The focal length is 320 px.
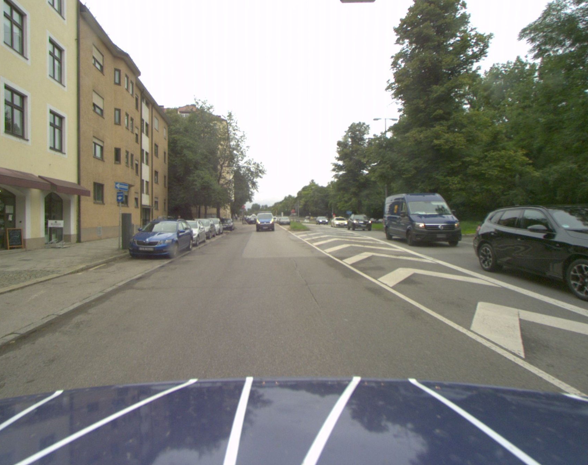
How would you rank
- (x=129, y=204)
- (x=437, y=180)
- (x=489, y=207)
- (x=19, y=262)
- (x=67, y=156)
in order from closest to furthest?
1. (x=19, y=262)
2. (x=67, y=156)
3. (x=129, y=204)
4. (x=437, y=180)
5. (x=489, y=207)

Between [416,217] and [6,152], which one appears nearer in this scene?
[6,152]

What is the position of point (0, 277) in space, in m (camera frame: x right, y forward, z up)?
(-8.08, 7.73, -1.27)

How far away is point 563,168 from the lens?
144 ft

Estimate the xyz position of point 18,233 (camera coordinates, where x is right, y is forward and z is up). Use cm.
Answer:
(-1101, 1130, -6)

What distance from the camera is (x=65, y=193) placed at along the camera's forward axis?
13.0 metres

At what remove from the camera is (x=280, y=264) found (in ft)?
36.3

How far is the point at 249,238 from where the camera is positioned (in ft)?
76.4

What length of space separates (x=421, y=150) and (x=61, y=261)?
2705cm

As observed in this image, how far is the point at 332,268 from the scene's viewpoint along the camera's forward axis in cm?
1003

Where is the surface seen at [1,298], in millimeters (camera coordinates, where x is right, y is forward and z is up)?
(-6123, 5907, -1384)

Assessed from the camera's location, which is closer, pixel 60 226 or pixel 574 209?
pixel 60 226

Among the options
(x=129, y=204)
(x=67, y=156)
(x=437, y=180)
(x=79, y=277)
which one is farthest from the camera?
(x=437, y=180)

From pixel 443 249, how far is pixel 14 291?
15.4 metres

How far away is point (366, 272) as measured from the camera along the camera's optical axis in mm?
9442

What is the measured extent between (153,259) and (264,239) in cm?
1049

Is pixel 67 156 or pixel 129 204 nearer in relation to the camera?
pixel 67 156

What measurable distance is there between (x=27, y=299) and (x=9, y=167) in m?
8.09

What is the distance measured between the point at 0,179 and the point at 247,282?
9101mm

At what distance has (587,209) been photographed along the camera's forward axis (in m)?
48.8

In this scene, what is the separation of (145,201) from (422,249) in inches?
922

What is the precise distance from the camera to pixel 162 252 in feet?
36.3

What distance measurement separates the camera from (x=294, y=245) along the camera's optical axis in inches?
696
